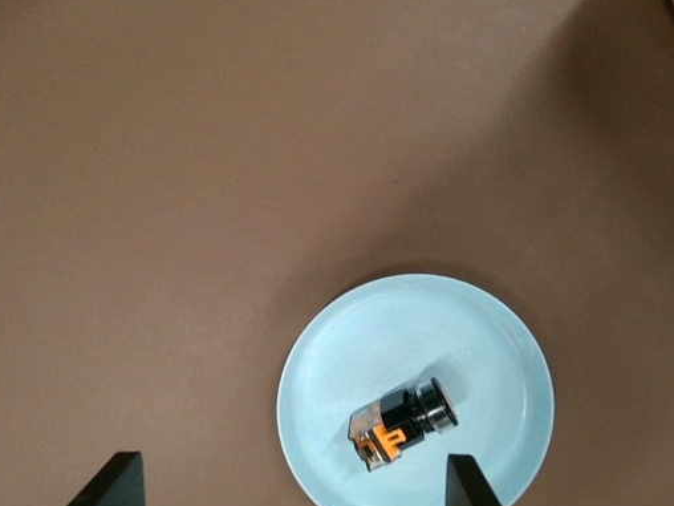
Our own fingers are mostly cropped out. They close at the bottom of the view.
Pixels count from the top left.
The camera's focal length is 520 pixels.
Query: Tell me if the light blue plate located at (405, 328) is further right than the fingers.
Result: Yes.
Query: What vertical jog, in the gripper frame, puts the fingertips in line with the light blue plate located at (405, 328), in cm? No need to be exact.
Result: Up: 2 cm.
